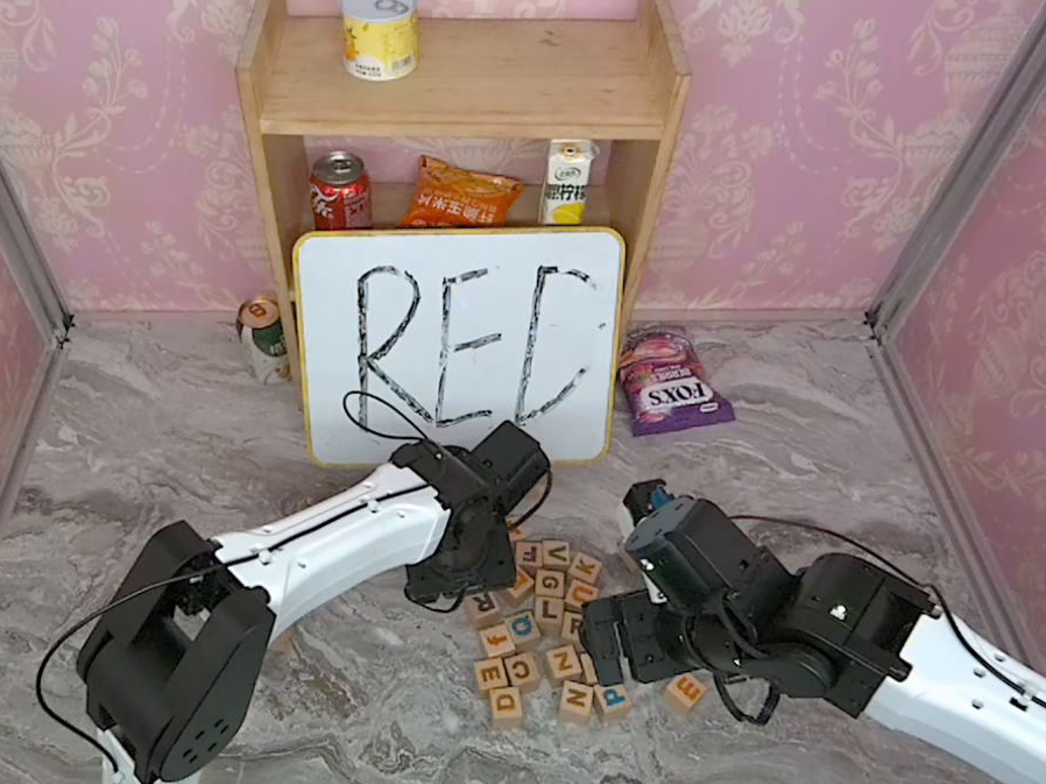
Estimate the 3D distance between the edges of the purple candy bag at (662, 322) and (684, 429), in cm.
15.4
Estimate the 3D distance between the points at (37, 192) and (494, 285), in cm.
61.8
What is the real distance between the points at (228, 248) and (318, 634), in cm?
54.0
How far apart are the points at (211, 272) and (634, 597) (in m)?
0.766
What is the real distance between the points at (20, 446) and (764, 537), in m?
0.949
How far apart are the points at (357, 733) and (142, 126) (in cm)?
72.9
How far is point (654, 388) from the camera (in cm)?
111.2
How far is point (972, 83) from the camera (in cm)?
98.3
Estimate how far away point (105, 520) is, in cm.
102.3
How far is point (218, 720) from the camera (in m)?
0.507
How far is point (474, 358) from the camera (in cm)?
95.2
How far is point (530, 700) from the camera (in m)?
0.888
